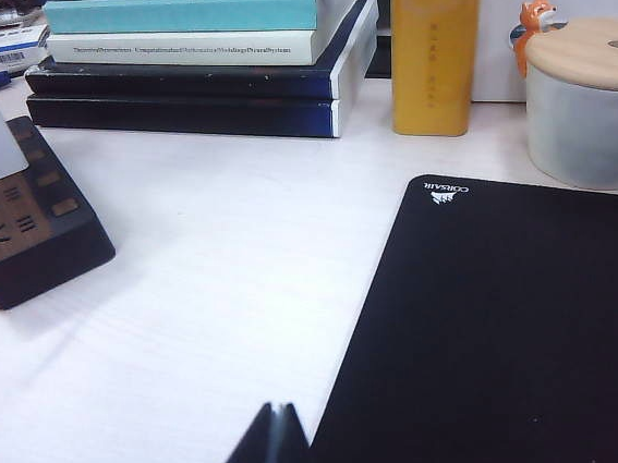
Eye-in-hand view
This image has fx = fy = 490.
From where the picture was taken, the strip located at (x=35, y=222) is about 29.9 cm away.
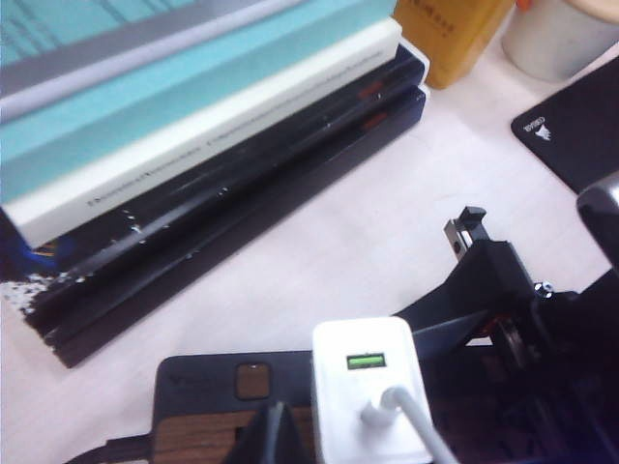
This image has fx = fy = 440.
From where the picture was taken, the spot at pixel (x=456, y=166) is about 34.1 cm away.
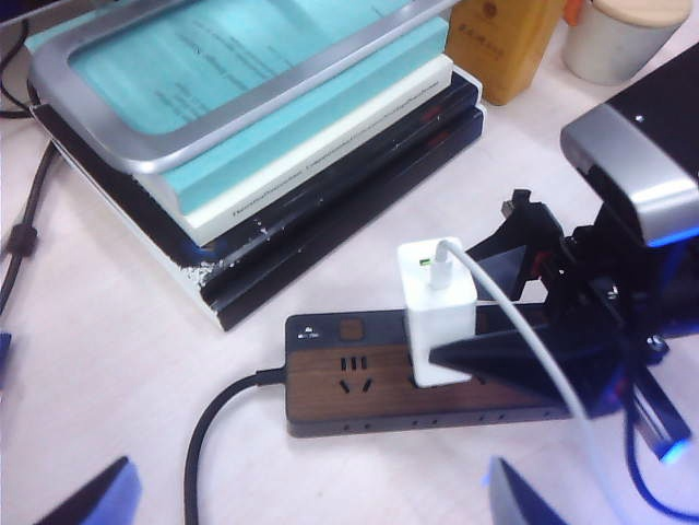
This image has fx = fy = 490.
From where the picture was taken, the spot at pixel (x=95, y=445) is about 30.5 cm away.
